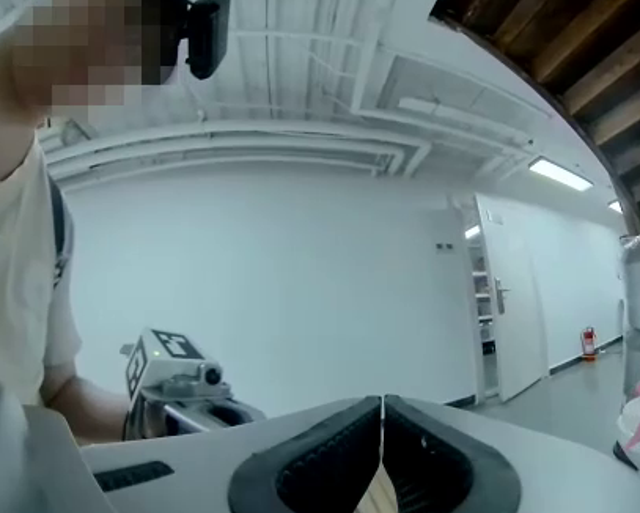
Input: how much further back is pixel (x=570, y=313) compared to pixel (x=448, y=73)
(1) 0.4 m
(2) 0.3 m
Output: (1)
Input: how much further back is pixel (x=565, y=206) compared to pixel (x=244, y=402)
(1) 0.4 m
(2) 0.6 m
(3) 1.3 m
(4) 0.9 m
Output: (2)
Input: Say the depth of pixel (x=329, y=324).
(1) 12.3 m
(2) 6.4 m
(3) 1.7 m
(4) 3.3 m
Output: (3)
